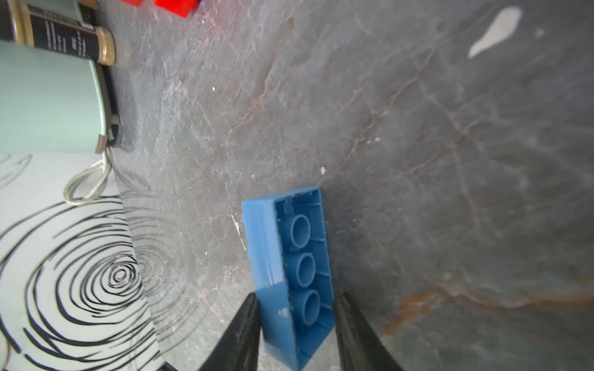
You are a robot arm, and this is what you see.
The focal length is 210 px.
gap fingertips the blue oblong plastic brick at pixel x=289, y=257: 1.0 in
